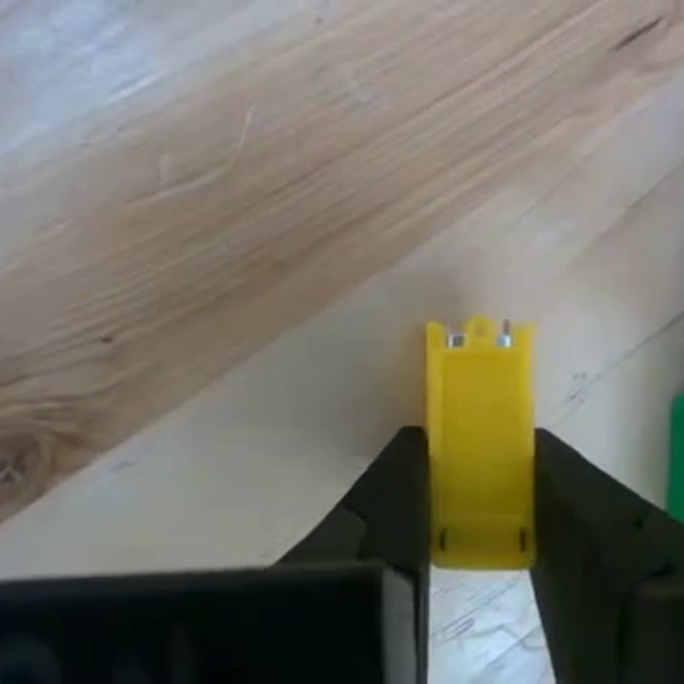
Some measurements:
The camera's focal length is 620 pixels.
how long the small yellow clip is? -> 3.8 centimeters end to end.
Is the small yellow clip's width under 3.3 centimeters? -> yes
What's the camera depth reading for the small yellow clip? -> 9.6 centimeters from the camera.
